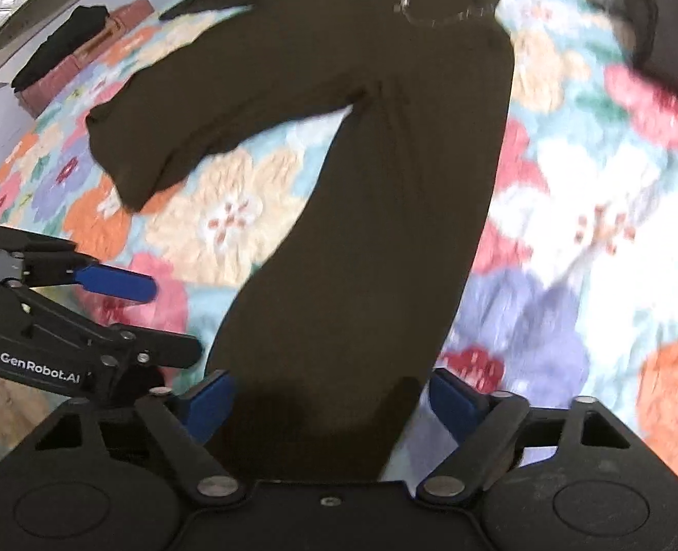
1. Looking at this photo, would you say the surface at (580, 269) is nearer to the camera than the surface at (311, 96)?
yes
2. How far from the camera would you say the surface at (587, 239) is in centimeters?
22.3
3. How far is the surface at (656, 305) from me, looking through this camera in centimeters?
18.3
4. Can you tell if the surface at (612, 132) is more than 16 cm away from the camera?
yes
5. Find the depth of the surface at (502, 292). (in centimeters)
22.5
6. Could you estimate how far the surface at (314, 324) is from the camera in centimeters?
21.3
